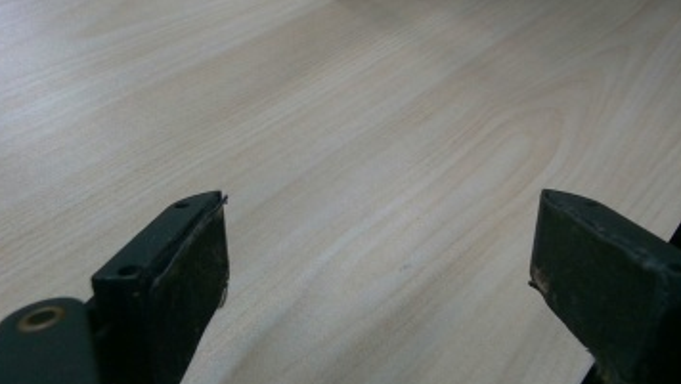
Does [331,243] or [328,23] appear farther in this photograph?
[328,23]

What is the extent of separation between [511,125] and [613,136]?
46 mm

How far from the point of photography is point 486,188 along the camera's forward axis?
0.520 feet

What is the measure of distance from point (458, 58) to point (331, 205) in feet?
0.36

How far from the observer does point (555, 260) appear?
87 mm

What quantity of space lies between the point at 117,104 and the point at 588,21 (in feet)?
0.82

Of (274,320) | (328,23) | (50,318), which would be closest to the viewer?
(50,318)

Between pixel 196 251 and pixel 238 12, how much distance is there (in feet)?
0.57

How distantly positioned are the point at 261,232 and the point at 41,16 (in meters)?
0.17

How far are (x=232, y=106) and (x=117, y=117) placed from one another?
0.04 meters

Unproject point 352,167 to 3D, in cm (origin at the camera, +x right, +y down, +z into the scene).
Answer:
(0.5, -1.0, 16.1)

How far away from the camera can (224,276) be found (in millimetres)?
99

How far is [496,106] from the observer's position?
0.610ft

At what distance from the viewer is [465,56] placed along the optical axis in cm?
20.6

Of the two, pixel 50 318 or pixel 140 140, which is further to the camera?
pixel 140 140

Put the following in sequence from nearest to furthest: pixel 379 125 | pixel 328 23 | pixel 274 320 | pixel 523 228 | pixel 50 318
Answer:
1. pixel 50 318
2. pixel 274 320
3. pixel 523 228
4. pixel 379 125
5. pixel 328 23

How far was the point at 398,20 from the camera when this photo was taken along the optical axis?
221mm

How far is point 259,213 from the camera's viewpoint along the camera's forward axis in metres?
0.15

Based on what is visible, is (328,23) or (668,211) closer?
(668,211)

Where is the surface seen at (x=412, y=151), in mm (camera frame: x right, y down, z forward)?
(29, -16, 167)

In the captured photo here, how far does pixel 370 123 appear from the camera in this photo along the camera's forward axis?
17.5 centimetres

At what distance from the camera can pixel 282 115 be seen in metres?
0.17

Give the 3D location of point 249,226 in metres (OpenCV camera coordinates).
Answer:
(-0.031, 0.012, 0.143)
